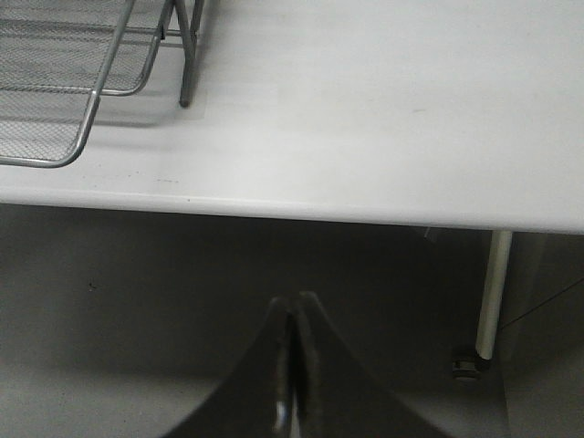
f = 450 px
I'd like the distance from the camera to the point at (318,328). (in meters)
About 0.092m.

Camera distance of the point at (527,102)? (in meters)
0.476m or so.

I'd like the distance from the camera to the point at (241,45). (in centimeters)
Depth: 51.9cm.

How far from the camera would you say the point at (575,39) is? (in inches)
It's roughly 20.6in from the lens.

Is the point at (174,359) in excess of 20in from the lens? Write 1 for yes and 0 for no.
1

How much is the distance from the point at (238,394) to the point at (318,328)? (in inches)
1.0in

